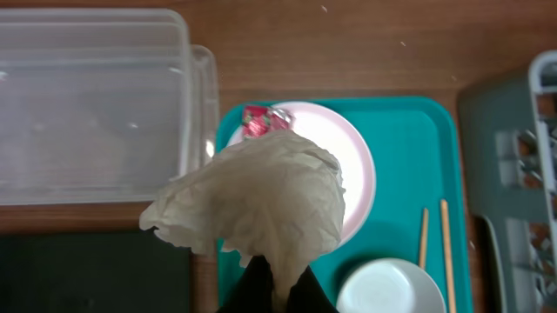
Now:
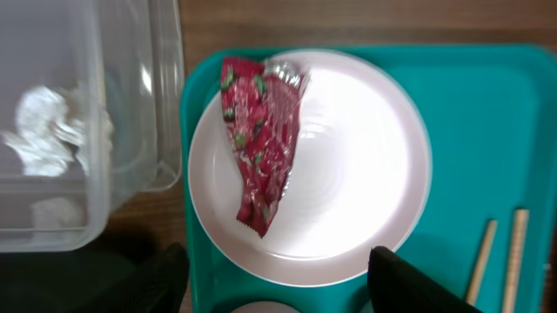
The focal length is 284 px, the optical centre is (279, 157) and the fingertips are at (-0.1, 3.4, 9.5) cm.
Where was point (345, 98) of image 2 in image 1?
[317, 129]
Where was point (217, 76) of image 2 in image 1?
[239, 118]
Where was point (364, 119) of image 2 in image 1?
[330, 141]
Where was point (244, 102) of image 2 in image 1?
[257, 130]
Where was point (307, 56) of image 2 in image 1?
[292, 105]
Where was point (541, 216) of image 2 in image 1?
[456, 204]
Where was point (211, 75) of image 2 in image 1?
[235, 117]
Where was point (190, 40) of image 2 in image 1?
[222, 99]
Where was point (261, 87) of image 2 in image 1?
[267, 122]
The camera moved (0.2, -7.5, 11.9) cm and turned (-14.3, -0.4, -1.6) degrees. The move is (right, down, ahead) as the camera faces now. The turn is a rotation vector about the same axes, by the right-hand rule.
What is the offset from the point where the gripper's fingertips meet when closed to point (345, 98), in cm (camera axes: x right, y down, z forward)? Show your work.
In image 1: (317, 129)
Lens distortion: small
Corrected for the turn = (317, 129) rotated by (14.3, 0.4, 1.6) degrees = (323, 55)
Parallax in y = 55 - 98 = -43 px
Pixels from centre = 55 - 157 = -102 px
Depth = (focal length * move down - pixels from centre * move ahead) / parallax = (284 * (-7.5) - (-102) * 11.9) / (-43) = (-2130 - (-1213.8)) / (-43) = -916.2 / (-43) = 21.3 cm
Right of the camera = (x - centre x) * depth / focal length = (345 - 279) * 21.3 / 284 = 5.0 cm
Down from the camera = (y - centre y) * depth / focal length = (98 - 157) * 21.3 / 284 = -4.4 cm
Offset = (right, down, depth) - fingertips = (5.0, -4.4, 21.3) - (-0.1, 3.4, 9.5) = (5.1, -7.8, 11.8) cm
If I closed now, would that point be between the fingertips? no
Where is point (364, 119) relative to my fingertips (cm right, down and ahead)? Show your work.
In image 1: (330, 141)
Lens distortion: small
Corrected for the turn = (330, 141) rotated by (14.3, 0.4, 1.6) degrees = (336, 69)
Parallax in y = 69 - 119 = -50 px
Pixels from centre = 69 - 157 = -88 px
Depth = (focal length * move down - pixels from centre * move ahead) / parallax = (284 * (-7.5) - (-88) * 11.9) / (-50) = (-2130 - (-1047.2)) / (-50) = -1082.8 / (-50) = 21.7 cm
Right of the camera = (x - centre x) * depth / focal length = (364 - 279) * 21.7 / 284 = 6.5 cm
Down from the camera = (y - centre y) * depth / focal length = (119 - 157) * 21.7 / 284 = -2.9 cm
Offset = (right, down, depth) - fingertips = (6.5, -2.9, 21.7) - (-0.1, 3.4, 9.5) = (6.6, -6.3, 12.2) cm
If I closed now, would that point be between the fingertips? no
